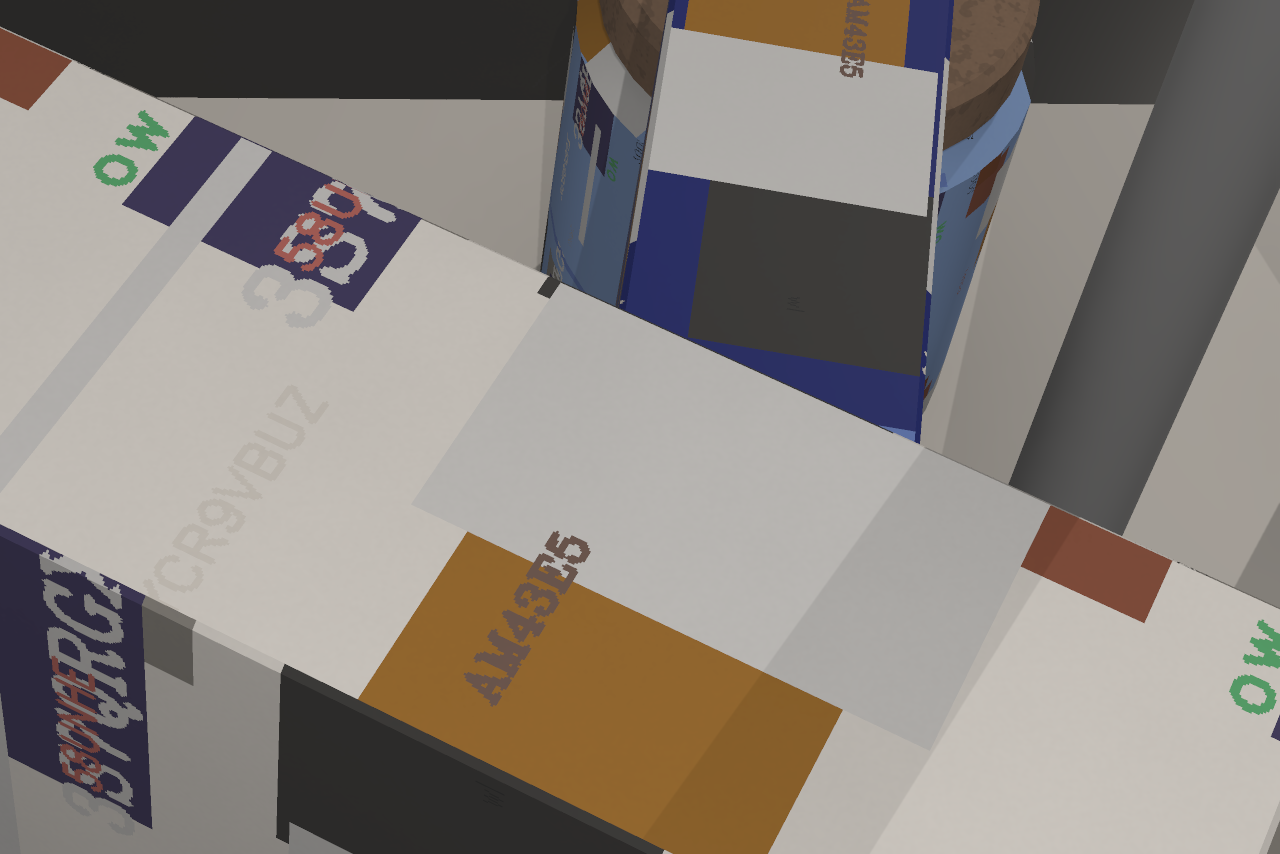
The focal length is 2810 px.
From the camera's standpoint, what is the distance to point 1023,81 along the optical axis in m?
0.498

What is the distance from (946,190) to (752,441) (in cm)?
18.6

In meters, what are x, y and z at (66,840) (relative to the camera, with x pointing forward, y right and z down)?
(0.338, -0.069, 0.050)

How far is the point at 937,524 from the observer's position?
303 millimetres

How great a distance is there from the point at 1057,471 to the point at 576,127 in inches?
6.20

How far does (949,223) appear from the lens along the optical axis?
1.620ft

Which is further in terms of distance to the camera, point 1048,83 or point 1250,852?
point 1048,83

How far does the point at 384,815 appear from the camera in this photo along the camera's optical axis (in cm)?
29.6

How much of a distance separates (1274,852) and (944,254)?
12.2 cm

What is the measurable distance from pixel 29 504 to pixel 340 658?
3.7 cm

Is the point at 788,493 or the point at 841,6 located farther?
the point at 841,6

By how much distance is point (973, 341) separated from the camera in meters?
0.580

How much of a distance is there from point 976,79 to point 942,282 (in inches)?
1.97

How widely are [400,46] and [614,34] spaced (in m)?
0.138

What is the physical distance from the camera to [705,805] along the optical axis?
279 mm

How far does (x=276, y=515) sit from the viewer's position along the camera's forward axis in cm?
29.4

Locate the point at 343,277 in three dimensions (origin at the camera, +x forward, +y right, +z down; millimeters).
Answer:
(313, -33, -17)

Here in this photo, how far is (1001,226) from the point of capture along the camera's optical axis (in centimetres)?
60.0

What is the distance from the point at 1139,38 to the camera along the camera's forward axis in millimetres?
639

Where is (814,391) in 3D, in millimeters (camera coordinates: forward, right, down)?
(344, 21, -4)

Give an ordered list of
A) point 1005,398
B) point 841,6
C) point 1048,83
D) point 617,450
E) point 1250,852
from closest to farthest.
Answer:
point 1250,852 → point 617,450 → point 841,6 → point 1005,398 → point 1048,83

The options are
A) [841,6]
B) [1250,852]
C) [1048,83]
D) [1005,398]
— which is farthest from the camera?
[1048,83]
